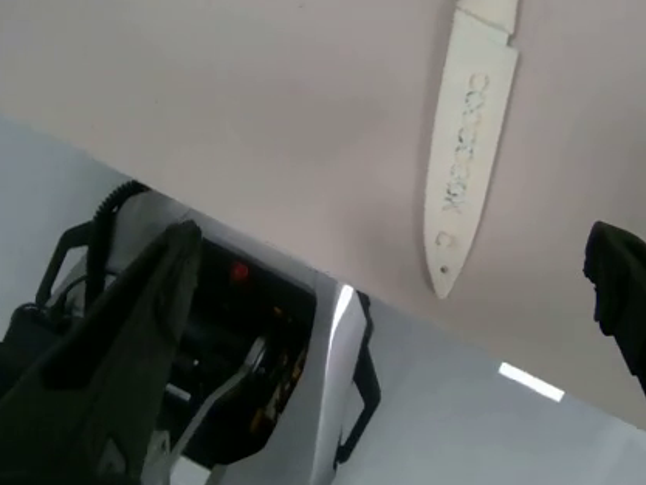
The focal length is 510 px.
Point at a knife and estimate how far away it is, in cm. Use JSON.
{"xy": [462, 157], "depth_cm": 19.7}
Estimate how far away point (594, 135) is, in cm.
19.4
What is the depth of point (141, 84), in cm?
19.9
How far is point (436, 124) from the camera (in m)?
0.193
